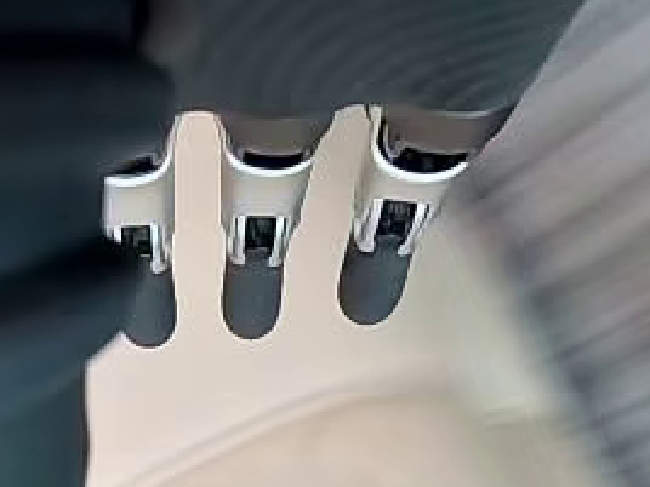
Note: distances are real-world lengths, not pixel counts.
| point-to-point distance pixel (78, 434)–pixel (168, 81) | 3.3 centimetres. |
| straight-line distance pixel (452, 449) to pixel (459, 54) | 27.6 centimetres. |
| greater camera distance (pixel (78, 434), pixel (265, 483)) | Pixel (265, 483). |
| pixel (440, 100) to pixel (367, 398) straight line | 24.5 centimetres. |
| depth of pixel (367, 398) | 32.1 centimetres. |
